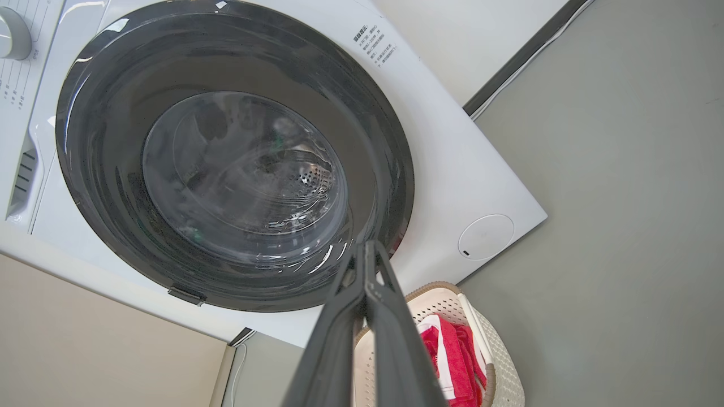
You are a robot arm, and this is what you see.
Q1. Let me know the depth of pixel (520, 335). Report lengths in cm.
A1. Roughly 46.8 centimetres

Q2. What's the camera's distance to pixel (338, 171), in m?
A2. Roughly 0.406 metres

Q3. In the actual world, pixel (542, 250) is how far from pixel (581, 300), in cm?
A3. Roughly 11.6 centimetres

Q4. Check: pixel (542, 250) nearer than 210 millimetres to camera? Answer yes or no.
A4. No

